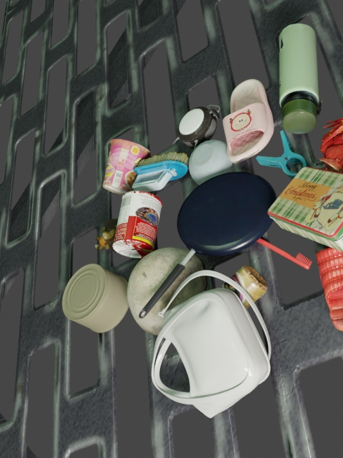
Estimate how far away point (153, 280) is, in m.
1.078
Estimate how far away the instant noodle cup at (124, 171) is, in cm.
134.2
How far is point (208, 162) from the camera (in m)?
1.202
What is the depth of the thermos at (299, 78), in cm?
114.2
